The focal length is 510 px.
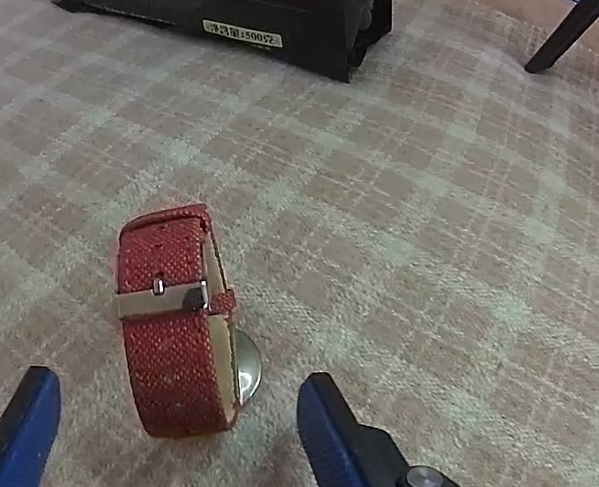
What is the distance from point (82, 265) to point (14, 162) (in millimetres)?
74

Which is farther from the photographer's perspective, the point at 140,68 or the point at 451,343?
the point at 140,68

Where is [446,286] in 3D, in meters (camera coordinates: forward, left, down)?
(0.169, -0.051, 0.014)

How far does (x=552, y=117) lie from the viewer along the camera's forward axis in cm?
23.9

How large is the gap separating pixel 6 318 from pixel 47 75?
0.16 m

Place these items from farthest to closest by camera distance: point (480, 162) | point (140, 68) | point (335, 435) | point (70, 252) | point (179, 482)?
1. point (140, 68)
2. point (480, 162)
3. point (70, 252)
4. point (179, 482)
5. point (335, 435)

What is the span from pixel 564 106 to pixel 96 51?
0.27 meters

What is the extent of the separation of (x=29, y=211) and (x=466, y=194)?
0.577ft

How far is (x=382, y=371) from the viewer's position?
0.484 ft

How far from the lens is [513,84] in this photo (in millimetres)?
255

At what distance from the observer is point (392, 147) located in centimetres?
21.3

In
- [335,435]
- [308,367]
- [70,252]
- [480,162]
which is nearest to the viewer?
[335,435]

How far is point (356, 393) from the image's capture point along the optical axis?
0.14m

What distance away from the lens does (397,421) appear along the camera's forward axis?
0.14 metres

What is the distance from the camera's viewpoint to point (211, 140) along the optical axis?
0.21 metres

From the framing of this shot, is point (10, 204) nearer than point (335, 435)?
No

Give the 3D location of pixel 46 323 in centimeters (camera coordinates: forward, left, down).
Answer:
(14.9, 8.2, 2.7)

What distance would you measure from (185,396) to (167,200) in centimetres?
10.4

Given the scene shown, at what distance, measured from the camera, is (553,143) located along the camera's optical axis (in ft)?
0.74

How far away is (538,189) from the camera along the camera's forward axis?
0.20 m

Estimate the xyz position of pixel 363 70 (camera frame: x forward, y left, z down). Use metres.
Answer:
(0.250, -0.036, -0.088)

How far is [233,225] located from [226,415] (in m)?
0.09

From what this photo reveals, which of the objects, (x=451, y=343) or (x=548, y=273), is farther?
(x=548, y=273)
